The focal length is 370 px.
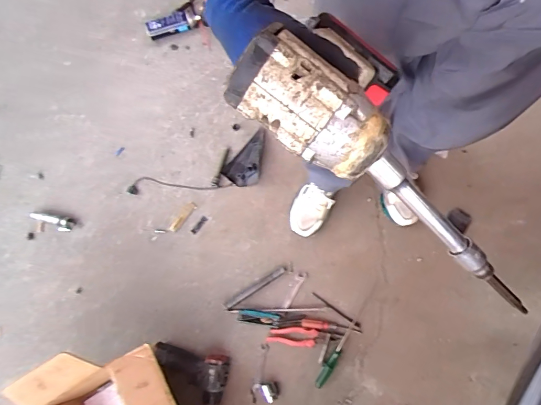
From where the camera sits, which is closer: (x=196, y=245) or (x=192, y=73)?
(x=196, y=245)

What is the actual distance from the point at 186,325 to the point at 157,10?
955 millimetres

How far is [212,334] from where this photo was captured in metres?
0.929

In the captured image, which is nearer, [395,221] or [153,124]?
[395,221]

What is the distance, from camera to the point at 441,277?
3.116ft

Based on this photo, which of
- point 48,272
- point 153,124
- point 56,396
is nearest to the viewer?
point 56,396

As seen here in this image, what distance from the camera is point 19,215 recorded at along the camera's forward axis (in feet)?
3.292

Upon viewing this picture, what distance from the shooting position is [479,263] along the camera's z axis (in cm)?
29.6

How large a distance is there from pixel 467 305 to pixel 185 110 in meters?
0.932

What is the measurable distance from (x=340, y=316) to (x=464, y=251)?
683 millimetres

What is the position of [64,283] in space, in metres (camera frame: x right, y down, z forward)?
(-0.526, 0.208, 0.962)

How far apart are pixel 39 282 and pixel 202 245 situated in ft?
1.381

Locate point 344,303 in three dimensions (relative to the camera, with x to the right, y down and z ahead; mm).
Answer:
(186, 255, 945)

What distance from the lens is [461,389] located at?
34.13 inches

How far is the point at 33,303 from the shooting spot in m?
0.949

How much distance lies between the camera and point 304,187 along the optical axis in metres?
0.988

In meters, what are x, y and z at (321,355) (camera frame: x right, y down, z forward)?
(0.122, 0.368, 0.901)

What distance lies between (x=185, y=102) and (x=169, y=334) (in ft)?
2.148

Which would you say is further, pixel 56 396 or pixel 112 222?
pixel 112 222

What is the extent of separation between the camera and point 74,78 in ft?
3.374

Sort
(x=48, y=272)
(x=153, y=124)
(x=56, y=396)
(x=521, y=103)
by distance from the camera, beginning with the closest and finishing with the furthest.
1. (x=521, y=103)
2. (x=56, y=396)
3. (x=48, y=272)
4. (x=153, y=124)

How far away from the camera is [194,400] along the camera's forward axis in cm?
86.5

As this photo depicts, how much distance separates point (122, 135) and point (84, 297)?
0.458m
